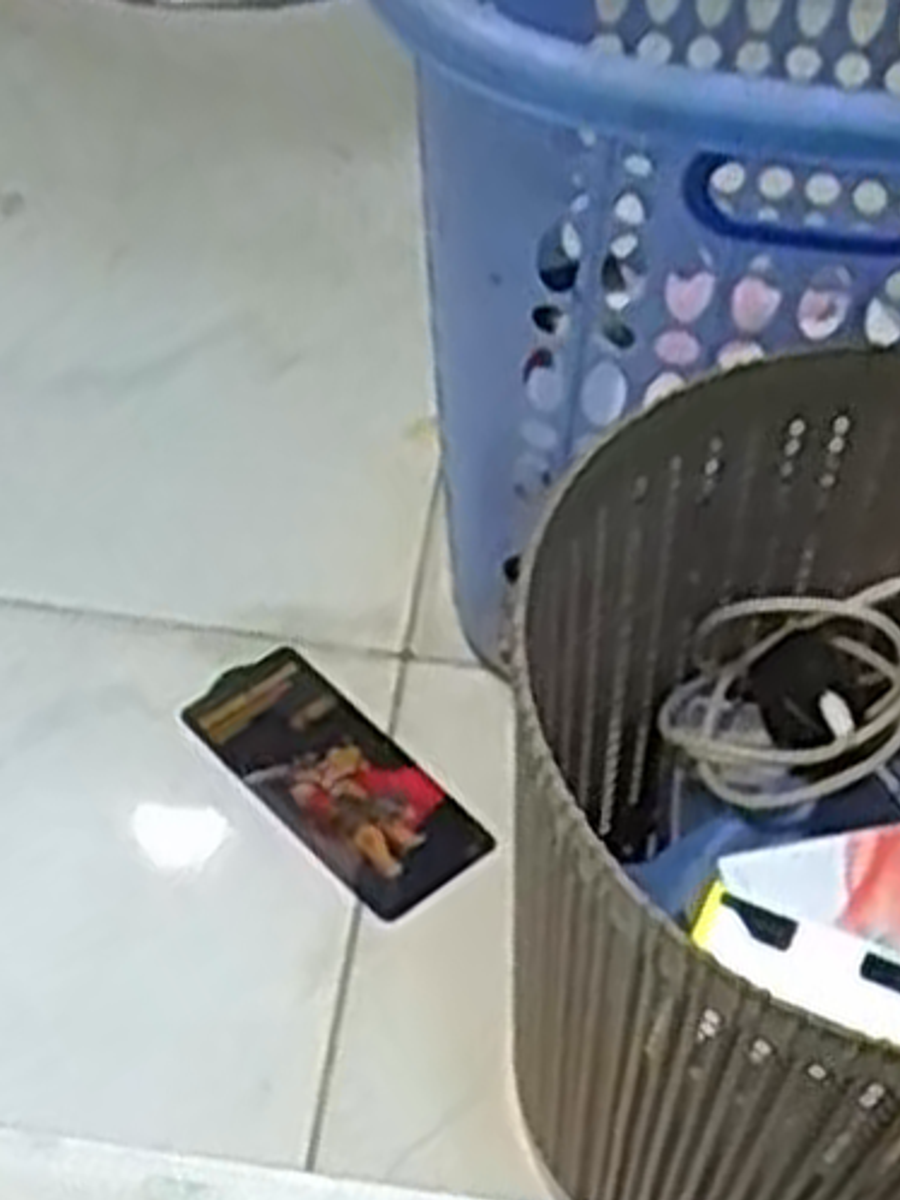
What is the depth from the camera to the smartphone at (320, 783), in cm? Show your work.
Opposite edges: (225, 671), (443, 889)
True size across the view ~ 14.6 cm
Apparent size = sqrt((443 - 225)**2 + (889 - 671)**2) = 308 px
Focal length ~ 1880 px
Distance = focal length * true size / apparent size = 1880 * 14.6 / 308 = 89.1 cm
